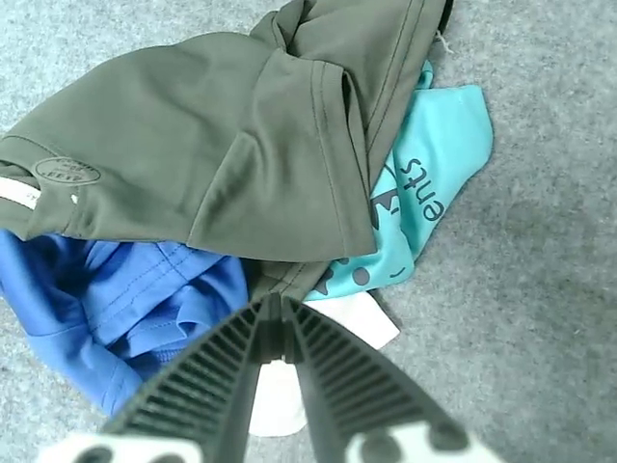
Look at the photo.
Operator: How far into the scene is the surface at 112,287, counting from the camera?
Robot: Depth: 0.233 meters.
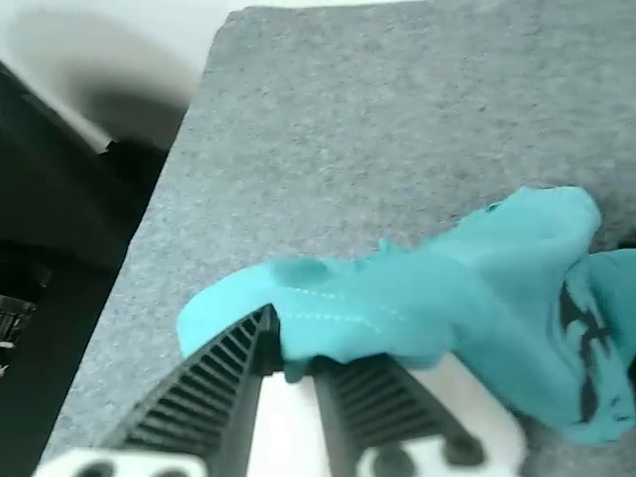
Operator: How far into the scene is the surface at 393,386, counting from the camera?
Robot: Depth: 0.096 meters.
